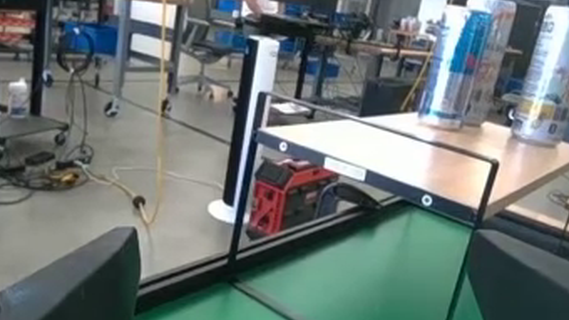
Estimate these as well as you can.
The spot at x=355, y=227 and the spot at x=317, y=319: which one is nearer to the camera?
the spot at x=317, y=319
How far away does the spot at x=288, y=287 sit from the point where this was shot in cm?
51.4cm
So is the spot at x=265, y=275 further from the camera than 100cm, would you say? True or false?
false
